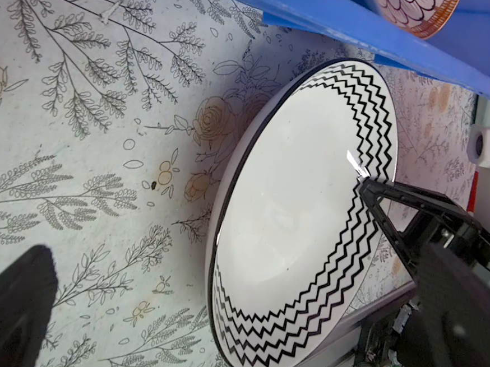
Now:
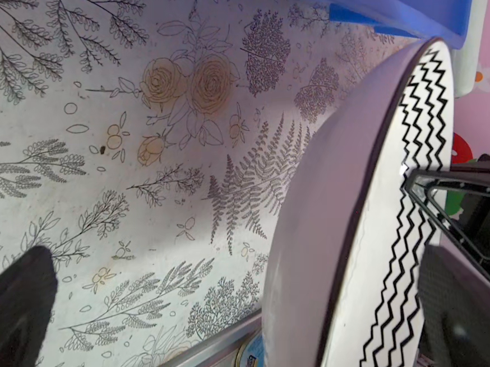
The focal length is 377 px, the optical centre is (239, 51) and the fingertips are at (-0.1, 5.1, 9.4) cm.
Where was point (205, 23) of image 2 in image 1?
[257, 63]
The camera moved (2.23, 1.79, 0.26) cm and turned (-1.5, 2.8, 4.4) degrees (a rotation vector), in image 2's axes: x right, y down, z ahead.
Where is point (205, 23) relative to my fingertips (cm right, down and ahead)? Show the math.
Same point in image 1: (257, 63)
Lens distortion: small
Corrected for the turn = (257, 63) rotated by (1.5, -2.8, -4.4) degrees = (239, 52)
Shift in x = 239 - 205 = 34 px
Pixels from centre = 239 - 239 = 0 px
Depth = (focal length · move right - pixels from centre · move ahead) / shift = (377 · 2.23 - 0 · 0.26) / 34 = (840.71 - 0) / 34 = 840.71 / 34 = 24.7 cm
Right of the camera = (x - centre x) · depth / focal length = (205 - 239) · 24.7 / 377 = -2.2 cm
Down from the camera = (y - centre y) · depth / focal length = (23 - 51) · 24.7 / 377 = -1.8 cm
From the fingertips = (right, down, depth) - fingertips = (-2.2, -1.8, 24.7) - (-0.1, 5.1, 9.4) = (-2.1, -6.9, 15.3) cm
Is that point where the fingertips would close? no
